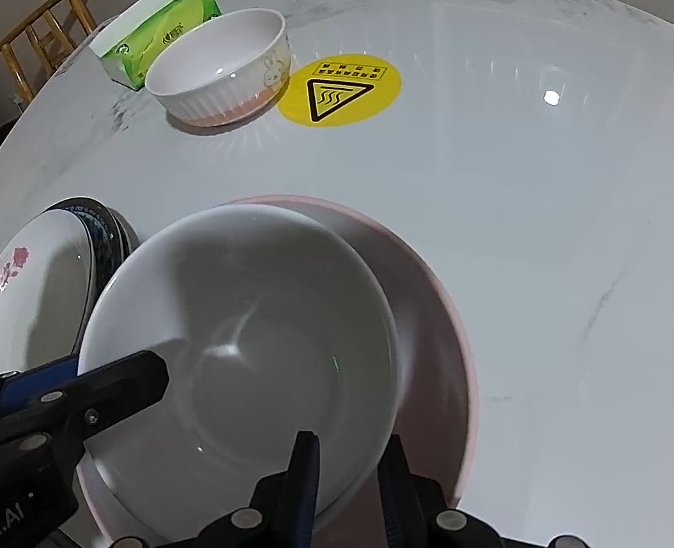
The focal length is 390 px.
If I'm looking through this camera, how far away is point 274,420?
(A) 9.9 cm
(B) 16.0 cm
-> (B)
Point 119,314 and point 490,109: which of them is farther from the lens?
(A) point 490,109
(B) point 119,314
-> (A)
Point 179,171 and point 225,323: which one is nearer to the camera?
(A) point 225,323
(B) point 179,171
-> (A)
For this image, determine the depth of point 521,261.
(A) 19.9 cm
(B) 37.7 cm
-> (A)
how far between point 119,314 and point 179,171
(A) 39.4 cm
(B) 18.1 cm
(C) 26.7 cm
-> (B)
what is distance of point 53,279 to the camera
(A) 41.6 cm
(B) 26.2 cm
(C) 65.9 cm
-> (B)
